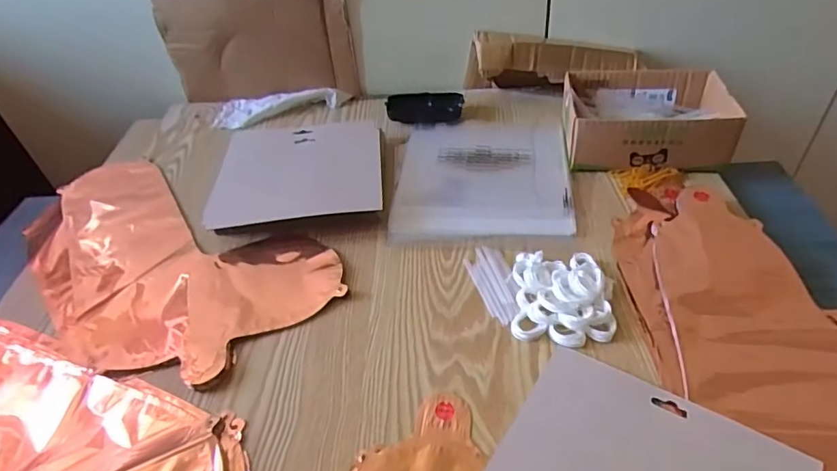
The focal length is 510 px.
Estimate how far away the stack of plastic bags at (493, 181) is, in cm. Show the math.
Opposite edges: (392, 200), (572, 193)
True size ≈ 22.6 cm
Apparent size = √((572 - 392)² + (200 - 193)²) = 180 px
Depth = focal length × true size / apparent size = 510 × 22.6 / 180 = 64.0 cm
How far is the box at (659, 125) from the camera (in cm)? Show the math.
Opposite edges: (563, 119), (747, 119)
True size ≈ 22.7 cm
Apparent size = 747 - 563 = 184 px
Depth = focal length × true size / apparent size = 510 × 22.7 / 184 = 62.9 cm
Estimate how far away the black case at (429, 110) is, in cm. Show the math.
Opposite edges: (386, 108), (463, 108)
True size ≈ 11.1 cm
Apparent size = 463 - 386 = 77 px
Depth = focal length × true size / apparent size = 510 × 11.1 / 77 = 73.5 cm
